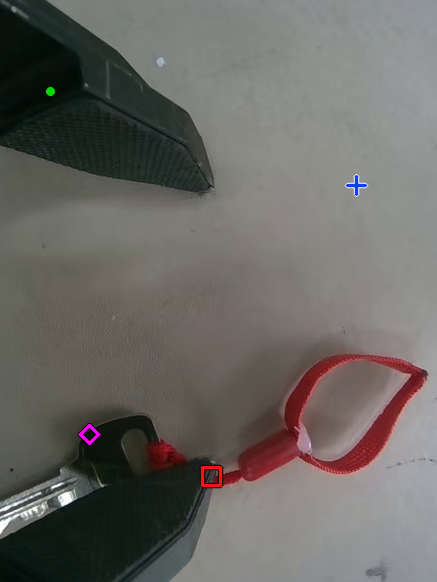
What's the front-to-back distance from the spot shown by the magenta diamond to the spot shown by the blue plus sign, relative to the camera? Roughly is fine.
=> 3 cm
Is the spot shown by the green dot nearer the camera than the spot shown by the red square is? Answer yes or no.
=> yes
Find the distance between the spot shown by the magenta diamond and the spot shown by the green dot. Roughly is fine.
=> 7 cm
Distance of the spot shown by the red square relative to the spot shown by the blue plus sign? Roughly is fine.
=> 9 cm
